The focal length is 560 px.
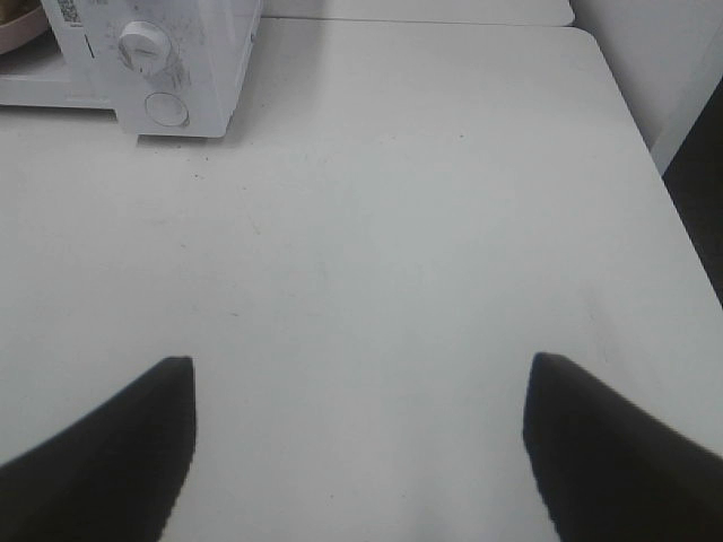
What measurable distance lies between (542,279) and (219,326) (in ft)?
0.803

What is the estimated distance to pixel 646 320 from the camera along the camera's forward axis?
0.413m

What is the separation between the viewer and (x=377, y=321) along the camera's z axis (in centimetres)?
40.7

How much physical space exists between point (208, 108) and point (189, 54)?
0.171 ft

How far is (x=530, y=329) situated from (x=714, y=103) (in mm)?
318

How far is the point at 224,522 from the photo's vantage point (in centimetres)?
32.0

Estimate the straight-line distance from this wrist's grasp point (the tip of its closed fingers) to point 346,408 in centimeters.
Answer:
25.2

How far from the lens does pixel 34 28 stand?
523mm

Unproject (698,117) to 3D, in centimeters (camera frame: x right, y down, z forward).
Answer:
(32.5, -12.6, 54.9)

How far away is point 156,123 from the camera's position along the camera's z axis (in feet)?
1.652

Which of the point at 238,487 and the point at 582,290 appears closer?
the point at 238,487

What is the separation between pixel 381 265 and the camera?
1.443ft

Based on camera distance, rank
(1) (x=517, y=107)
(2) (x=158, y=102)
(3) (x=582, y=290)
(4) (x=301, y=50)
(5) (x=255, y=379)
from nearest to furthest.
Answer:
(5) (x=255, y=379), (3) (x=582, y=290), (2) (x=158, y=102), (1) (x=517, y=107), (4) (x=301, y=50)

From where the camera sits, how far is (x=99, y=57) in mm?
453

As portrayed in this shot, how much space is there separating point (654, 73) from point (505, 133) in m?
0.168

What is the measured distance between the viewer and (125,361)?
1.259ft

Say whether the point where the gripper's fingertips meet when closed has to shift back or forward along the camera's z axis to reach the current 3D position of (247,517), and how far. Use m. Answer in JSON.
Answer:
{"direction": "forward", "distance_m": 0.200}

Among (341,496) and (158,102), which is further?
(158,102)

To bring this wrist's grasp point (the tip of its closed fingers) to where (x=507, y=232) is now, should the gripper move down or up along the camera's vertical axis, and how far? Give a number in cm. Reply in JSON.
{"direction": "up", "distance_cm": 4.5}

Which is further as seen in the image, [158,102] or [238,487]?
[158,102]

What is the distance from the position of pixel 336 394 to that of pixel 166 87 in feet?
0.956

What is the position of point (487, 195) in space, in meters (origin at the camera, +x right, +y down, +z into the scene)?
(0.111, -0.047, 0.495)

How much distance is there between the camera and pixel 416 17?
69.2 centimetres

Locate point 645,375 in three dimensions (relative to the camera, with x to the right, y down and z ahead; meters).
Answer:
(0.192, 0.085, 0.384)

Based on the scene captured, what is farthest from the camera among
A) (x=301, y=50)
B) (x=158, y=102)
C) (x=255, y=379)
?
(x=301, y=50)

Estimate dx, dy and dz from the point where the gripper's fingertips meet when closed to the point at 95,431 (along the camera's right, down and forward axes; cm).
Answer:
(-4.0, -0.4, -3.5)

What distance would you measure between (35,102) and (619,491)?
569 mm
